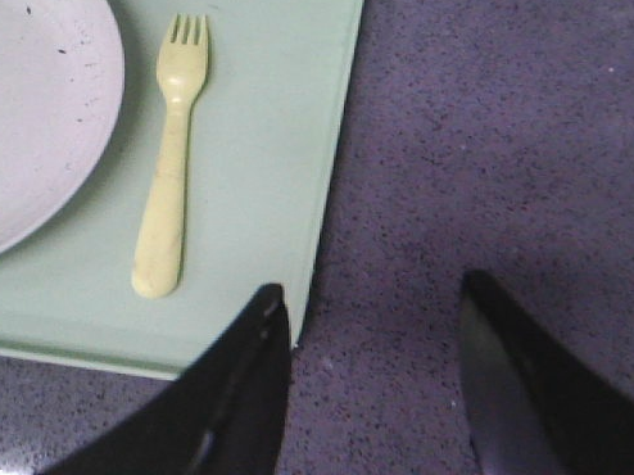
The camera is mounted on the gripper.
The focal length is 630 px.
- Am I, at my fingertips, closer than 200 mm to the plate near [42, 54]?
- No
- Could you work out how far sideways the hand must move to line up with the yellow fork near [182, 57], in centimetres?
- My estimate is 10.7 cm to the left.
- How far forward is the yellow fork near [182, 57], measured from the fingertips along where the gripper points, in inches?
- Around 9.8 in to go.
